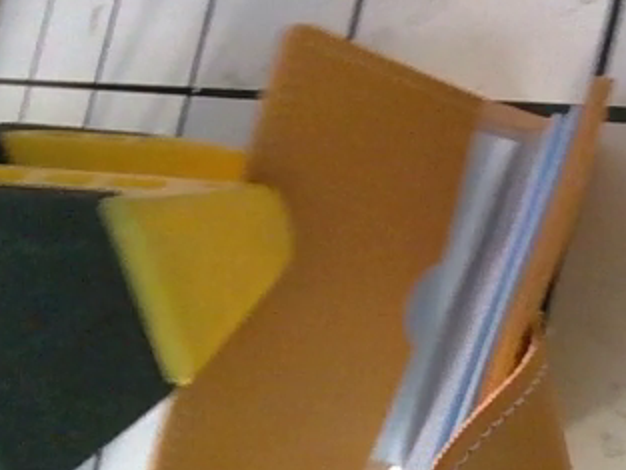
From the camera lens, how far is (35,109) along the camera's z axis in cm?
48.5

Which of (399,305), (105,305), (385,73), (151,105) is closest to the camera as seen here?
(105,305)

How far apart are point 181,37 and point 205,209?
23.7 cm

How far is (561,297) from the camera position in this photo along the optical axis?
18.1cm

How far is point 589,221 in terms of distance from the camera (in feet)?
0.589

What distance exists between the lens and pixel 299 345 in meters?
0.167

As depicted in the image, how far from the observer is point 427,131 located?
0.552 ft

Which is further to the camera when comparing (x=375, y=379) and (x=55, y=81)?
(x=55, y=81)

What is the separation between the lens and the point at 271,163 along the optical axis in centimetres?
15.2

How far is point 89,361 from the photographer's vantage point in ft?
0.433

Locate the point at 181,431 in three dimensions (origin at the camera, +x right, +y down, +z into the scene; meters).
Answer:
(-0.025, 0.038, 0.157)

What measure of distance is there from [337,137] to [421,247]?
1.40 inches

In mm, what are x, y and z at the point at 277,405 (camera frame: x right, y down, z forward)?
(-7, 36, 169)

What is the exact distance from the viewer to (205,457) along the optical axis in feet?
0.531

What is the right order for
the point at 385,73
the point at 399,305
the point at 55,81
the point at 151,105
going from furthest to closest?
the point at 55,81 > the point at 151,105 > the point at 399,305 > the point at 385,73

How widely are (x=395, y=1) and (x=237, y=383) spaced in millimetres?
143

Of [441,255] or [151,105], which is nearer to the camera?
[441,255]

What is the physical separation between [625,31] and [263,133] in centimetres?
9.4

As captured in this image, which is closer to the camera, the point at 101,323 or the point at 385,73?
the point at 101,323

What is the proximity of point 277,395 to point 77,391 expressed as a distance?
0.156 ft

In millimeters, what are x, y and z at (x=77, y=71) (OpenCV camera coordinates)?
(-127, -89, 446)

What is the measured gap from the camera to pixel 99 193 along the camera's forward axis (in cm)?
13.0
